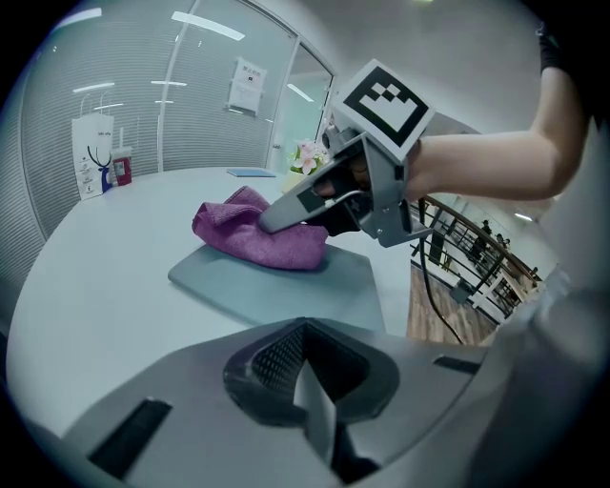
Distance from camera to point (388, 280) minus distance to point (298, 197): what is it? 8.4 centimetres
Depth order question: does the cloth at (253, 236) come after point (335, 246) going away from the camera? no
Measure the straight-line distance from the cloth at (253, 236) to point (195, 244). 9.3 centimetres
Where along the depth axis is point (195, 244), counting from the camera? 16.7 centimetres
Kindly provide the distance between point (330, 274) and point (335, 246). 9.0 centimetres
Identify the one closer to the camera: point (272, 327) or point (214, 215). point (272, 327)
depth from camera for point (330, 274) 17.2 centimetres
How far is point (388, 280) to point (272, 327)? 19.2 centimetres
